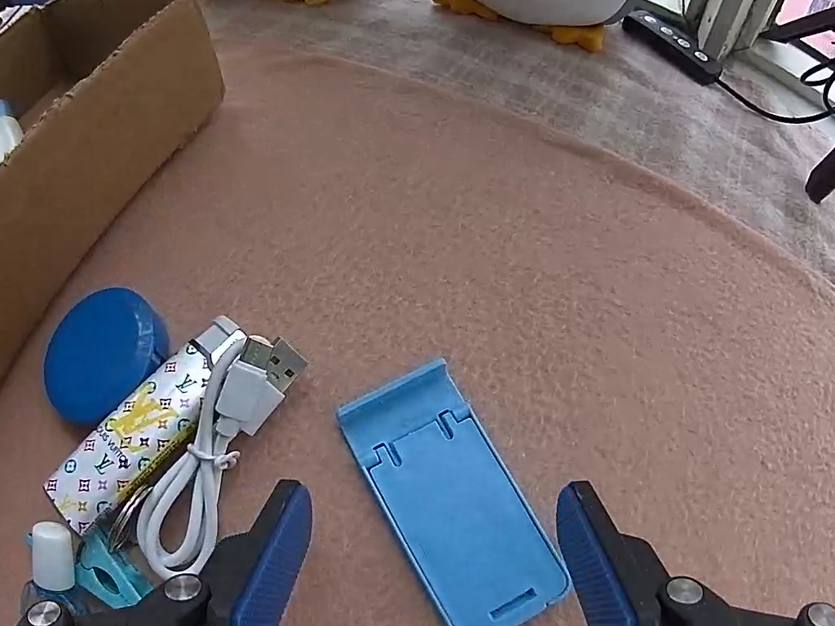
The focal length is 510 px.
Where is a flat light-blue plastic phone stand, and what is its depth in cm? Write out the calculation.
Position in the image: (455, 512)
Edges: (396, 536), (509, 472)
Size in the image = sqrt((509 - 396)^2 + (536 - 472)^2) = 130 px
Physical size: about 3.6 cm
Depth = focal length * physical size / size in the image = 510 * 3.6 / 130 = 14.1 cm
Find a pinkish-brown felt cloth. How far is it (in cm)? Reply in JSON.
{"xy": [594, 202], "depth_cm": 18.4}
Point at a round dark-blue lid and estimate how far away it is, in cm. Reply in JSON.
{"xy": [104, 357], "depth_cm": 14.0}
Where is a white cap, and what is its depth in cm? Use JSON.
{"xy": [51, 561], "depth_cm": 10.3}
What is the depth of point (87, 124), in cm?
13.3
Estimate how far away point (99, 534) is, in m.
0.120
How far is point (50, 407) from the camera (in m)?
0.145
